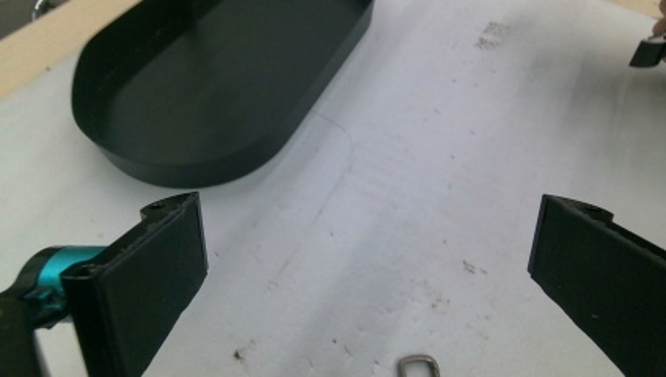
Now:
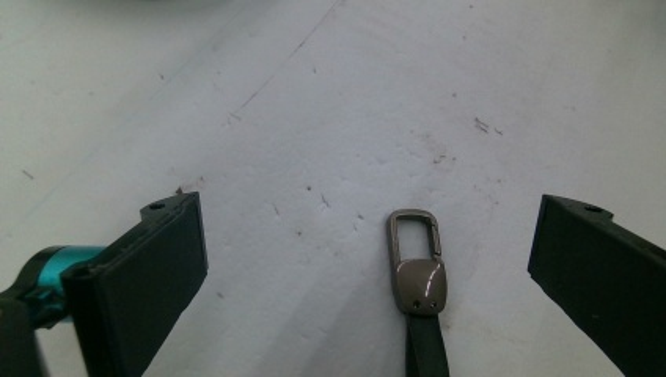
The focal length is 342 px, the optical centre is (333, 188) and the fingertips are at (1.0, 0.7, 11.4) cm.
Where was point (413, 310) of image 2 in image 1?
out of view
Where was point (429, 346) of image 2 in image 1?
out of view
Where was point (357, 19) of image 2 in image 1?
[362, 183]
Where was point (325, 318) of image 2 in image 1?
out of view
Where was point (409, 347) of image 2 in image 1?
out of view
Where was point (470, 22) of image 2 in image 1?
[453, 172]
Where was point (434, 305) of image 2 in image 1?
out of view
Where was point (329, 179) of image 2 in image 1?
[349, 331]
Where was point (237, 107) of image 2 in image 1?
[275, 275]
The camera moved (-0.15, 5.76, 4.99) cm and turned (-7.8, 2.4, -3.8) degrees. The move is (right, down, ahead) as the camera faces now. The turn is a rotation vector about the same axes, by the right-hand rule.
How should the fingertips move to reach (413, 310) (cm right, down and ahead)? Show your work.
In image 1: out of view, so can't triangulate
Depth by eye ≈ 12.7 cm
Right of the camera = (x - centre x) · depth / focal length = (413 - 333) · 12.7 / 342 = 3.0 cm
Down from the camera = (y - centre y) · depth / focal length = (310 - 188) · 12.7 / 342 = 4.5 cm
Offset = (right, down, depth) - fingertips = (3.0, 4.5, 12.7) - (1.0, 0.7, 11.4) = (2.0, 3.8, 1.3) cm
Would closing now pinch that exact spot? no
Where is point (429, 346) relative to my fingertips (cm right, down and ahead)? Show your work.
In image 1: out of view, so can't triangulate
Depth by eye ≈ 12.2 cm
Right of the camera = (x - centre x) · depth / focal length = (429 - 333) · 12.2 / 342 = 3.4 cm
Down from the camera = (y - centre y) · depth / focal length = (346 - 188) · 12.2 / 342 = 5.6 cm
Offset = (right, down, depth) - fingertips = (3.4, 5.6, 12.2) - (1.0, 0.7, 11.4) = (2.4, 4.9, 0.8) cm
Would closing now pinch that exact spot? no
